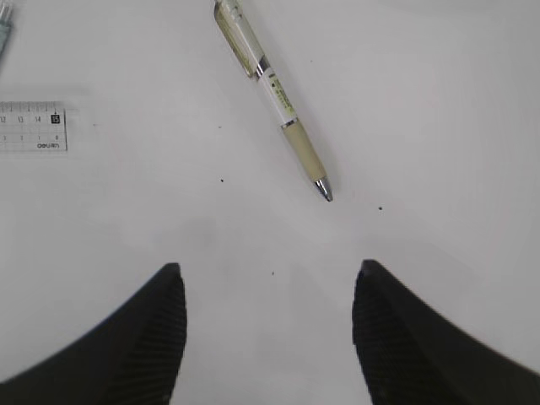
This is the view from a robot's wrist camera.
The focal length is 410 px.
Prompt: Question for the scene: gripper goes 10 centimetres ahead in its facing direction — is the cream-barrelled pen at x=231, y=20 still beyond it? True or false?
Response: True.

Prompt: Question for the scene: gripper goes 30 centimetres ahead in its facing direction — is the beige grip at x=295, y=132 still beyond it? True or false?
Response: False.

Prompt: Question for the scene: gripper goes 20 centimetres ahead in its facing direction — is the ruler at x=32, y=126 still beyond it? True or false?
Response: False.

Prompt: What's the horizontal offset of the cream-barrelled pen at x=231, y=20 from the tool tip in this view?
Response: Left by 1.7 centimetres.

Prompt: Give me the in-plane correction for aiming the gripper at the ruler at x=32, y=126.
Response: Left by 13.3 centimetres, up by 0.6 centimetres.

